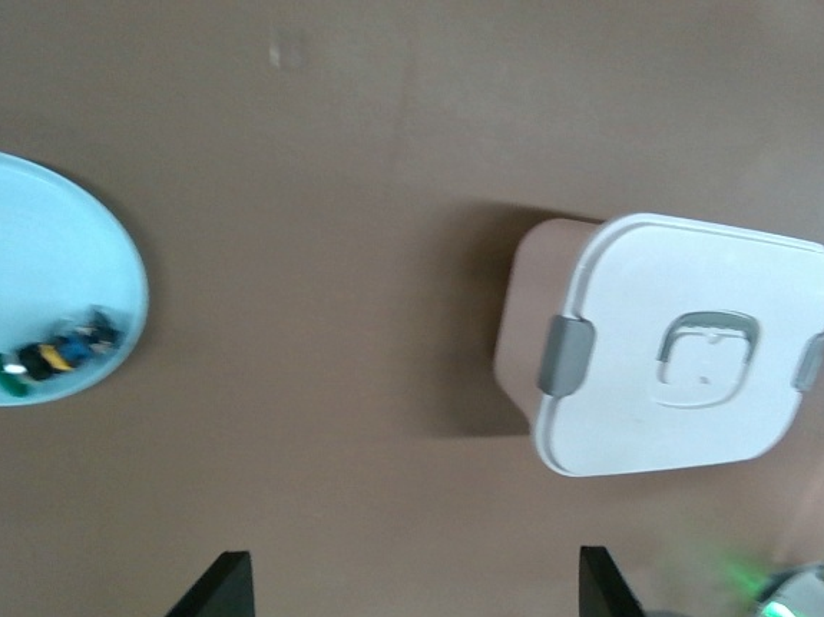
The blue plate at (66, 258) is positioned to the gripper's left.
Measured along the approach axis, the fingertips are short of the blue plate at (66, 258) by 0.252 meters.
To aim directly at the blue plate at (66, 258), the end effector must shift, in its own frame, up.
